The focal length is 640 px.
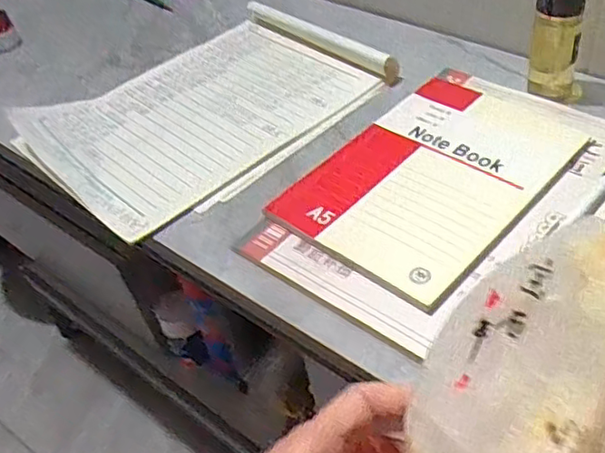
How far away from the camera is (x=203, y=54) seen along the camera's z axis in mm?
654

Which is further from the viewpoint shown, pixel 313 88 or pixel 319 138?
pixel 313 88

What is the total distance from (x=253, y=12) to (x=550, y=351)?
1.805 feet

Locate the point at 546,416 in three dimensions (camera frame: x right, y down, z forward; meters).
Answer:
(0.080, 0.063, 0.204)

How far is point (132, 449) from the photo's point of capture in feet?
3.085

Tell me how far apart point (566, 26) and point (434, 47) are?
131 mm

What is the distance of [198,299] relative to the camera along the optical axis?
647 mm

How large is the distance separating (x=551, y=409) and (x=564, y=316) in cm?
3.2

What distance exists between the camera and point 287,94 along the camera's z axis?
56.4 cm

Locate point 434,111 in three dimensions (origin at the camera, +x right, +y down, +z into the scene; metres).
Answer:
(0.102, -0.089, 0.491)

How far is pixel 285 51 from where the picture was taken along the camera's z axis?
2.013 feet

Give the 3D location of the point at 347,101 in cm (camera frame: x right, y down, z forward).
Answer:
(3.9, -10.6, 54.1)

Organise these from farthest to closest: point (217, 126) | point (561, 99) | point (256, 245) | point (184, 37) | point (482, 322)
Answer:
1. point (184, 37)
2. point (217, 126)
3. point (561, 99)
4. point (256, 245)
5. point (482, 322)

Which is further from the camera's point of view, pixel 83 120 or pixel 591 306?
pixel 83 120

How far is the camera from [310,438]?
0.257 metres

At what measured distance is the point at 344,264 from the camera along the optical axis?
15.88 inches

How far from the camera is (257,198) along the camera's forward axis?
459mm

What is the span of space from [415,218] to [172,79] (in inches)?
12.55

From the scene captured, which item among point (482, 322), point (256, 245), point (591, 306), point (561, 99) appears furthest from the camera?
point (561, 99)

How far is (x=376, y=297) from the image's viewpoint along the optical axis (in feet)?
1.254

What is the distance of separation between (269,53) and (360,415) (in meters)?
0.431

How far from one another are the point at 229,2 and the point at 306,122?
0.929 feet
